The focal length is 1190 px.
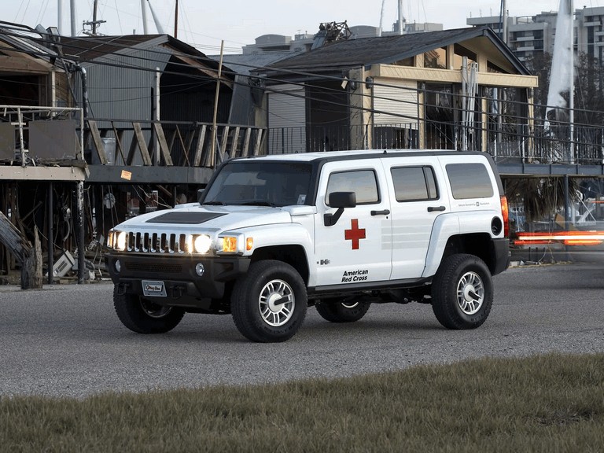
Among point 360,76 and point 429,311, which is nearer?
point 429,311

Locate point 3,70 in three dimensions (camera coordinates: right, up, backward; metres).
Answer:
(-6.96, 3.64, -27.69)

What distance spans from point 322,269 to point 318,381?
13.4ft

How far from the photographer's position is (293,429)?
23.4 feet

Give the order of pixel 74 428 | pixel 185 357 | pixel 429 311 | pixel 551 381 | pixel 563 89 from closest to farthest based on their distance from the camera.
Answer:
pixel 74 428, pixel 551 381, pixel 185 357, pixel 429 311, pixel 563 89

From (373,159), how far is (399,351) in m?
2.65

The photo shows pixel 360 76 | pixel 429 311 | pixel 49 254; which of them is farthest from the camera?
pixel 360 76

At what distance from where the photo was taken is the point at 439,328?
14477mm

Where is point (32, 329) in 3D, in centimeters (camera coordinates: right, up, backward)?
(-327, -125, -1444)

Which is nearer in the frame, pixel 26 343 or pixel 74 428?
pixel 74 428

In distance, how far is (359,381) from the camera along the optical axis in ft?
29.8

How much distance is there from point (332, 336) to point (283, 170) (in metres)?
1.99

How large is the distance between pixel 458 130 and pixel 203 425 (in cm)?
2889

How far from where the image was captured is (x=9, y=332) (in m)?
14.1

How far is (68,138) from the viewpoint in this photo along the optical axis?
23.7 m

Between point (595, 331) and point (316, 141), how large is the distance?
20.2 meters

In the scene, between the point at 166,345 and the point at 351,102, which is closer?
the point at 166,345

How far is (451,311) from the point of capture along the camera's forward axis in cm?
1385

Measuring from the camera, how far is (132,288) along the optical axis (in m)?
12.8

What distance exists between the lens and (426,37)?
3544 centimetres

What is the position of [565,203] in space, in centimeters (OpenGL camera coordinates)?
(791, 70, -3562)

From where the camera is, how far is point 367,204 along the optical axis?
1349 cm

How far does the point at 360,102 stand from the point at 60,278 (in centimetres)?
1110
